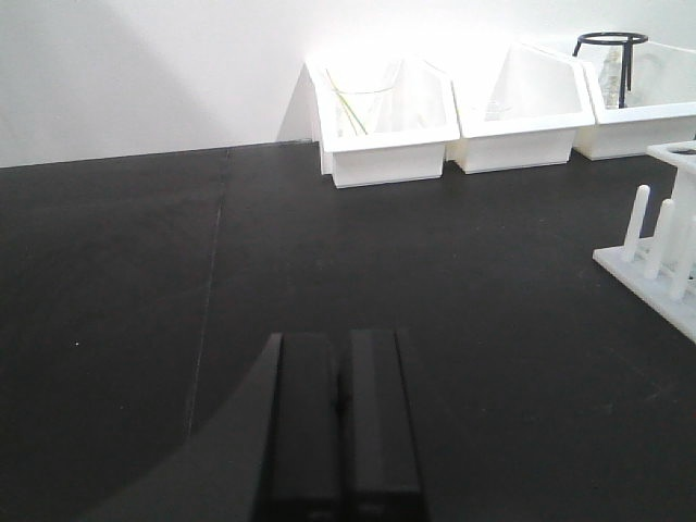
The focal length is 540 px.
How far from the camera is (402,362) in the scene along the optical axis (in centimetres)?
9.8

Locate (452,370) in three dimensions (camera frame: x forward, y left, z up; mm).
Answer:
(358, -78, -89)

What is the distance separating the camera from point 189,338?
40.7 cm

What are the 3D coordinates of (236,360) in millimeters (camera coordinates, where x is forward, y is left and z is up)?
(382, 70, -88)

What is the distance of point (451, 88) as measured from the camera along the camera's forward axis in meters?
0.618

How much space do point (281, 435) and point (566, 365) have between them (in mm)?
321

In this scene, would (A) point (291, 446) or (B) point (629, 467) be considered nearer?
(A) point (291, 446)

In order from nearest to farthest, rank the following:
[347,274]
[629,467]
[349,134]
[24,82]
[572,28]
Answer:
[629,467], [347,274], [349,134], [24,82], [572,28]

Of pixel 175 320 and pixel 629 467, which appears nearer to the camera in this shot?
pixel 629 467

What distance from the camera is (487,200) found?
583 millimetres

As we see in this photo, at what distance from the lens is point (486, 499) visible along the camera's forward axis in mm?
68

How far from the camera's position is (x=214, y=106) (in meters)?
0.786

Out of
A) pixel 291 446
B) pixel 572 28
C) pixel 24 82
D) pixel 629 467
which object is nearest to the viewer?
pixel 291 446

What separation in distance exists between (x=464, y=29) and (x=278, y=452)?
2.619 ft

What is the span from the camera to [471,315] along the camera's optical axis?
0.409 m

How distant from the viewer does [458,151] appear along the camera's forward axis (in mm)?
657

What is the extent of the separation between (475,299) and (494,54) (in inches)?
19.71

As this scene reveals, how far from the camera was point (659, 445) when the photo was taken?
0.972ft

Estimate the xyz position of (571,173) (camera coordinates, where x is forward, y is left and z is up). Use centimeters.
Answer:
(63.4, -27.8, 7.5)

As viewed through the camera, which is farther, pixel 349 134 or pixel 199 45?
pixel 199 45

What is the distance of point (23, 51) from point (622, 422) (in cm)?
79.5

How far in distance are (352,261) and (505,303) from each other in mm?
140

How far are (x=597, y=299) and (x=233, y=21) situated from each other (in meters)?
0.581
